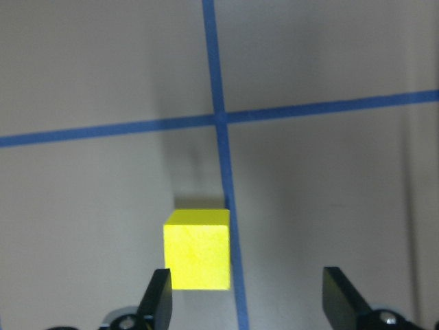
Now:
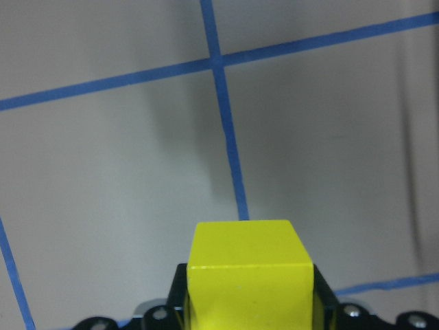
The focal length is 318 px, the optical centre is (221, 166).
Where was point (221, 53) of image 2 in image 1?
[226, 111]
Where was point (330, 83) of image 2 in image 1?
[332, 149]
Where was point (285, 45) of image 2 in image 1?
[290, 109]
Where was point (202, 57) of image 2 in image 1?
[206, 113]
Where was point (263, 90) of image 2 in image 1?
[265, 150]
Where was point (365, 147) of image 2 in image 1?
[364, 216]
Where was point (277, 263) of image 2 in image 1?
out of view
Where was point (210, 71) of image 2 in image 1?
[214, 127]
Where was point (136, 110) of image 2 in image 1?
[135, 159]
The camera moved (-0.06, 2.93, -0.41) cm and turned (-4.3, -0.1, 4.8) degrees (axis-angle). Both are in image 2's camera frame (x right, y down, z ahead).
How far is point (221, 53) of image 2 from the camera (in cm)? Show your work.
Same point in image 1: (226, 111)
Lens distortion: small
Corrected for the turn = (226, 111) rotated by (4.3, 0.1, -4.8) degrees = (221, 86)
Shift in y = 86 - 53 = 33 px
Pixels from centre = 86 - 166 = -80 px
Depth = (focal length * move down - pixels from centre * move ahead) / shift = (318 * 2.93 - (-80) * (-0.41)) / 33 = (931.74 - 32.8) / 33 = 898.94 / 33 = 27.2 cm
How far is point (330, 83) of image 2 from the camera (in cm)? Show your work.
Same point in image 1: (332, 149)
Lens distortion: small
Corrected for the turn = (332, 149) rotated by (4.3, 0.1, -4.8) degrees = (331, 116)
Shift in y = 116 - 83 = 33 px
Pixels from centre = 116 - 166 = -50 px
Depth = (focal length * move down - pixels from centre * move ahead) / shift = (318 * 2.93 - (-50) * (-0.41)) / 33 = (931.74 - 20.5) / 33 = 911.24 / 33 = 27.6 cm
